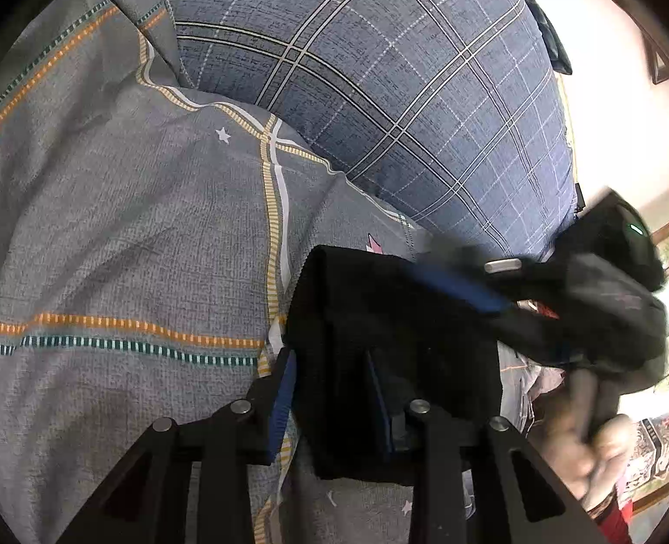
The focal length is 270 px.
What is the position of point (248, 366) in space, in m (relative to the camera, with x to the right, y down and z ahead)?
(-0.041, 0.045, 0.119)

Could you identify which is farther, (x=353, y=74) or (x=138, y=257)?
(x=353, y=74)

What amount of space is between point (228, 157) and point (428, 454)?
0.211 metres

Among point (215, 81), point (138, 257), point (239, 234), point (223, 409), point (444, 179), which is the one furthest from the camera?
point (444, 179)

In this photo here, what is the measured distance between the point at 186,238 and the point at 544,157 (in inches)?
24.69

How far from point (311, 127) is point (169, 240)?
0.736 ft

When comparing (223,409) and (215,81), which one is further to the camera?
(215,81)

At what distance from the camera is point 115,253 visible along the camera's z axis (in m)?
0.087

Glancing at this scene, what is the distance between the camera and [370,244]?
271mm

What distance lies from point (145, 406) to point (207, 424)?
1.37 inches

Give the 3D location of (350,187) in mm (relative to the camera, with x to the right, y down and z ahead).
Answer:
(20, -102, 312)

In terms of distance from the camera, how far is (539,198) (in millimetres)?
484

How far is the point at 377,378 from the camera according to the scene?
0.096 metres

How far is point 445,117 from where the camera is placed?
293mm

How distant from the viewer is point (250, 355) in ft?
0.400

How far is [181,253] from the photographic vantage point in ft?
0.397

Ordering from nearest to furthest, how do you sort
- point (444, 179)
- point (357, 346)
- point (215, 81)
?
point (357, 346)
point (215, 81)
point (444, 179)

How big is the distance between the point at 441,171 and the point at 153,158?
1.214ft

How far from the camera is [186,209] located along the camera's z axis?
0.437 feet

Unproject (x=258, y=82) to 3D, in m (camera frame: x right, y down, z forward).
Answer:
(-0.076, -0.195, 0.214)

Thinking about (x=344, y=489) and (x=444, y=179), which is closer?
(x=344, y=489)

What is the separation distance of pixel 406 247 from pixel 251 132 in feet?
0.762

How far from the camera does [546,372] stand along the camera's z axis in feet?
2.109
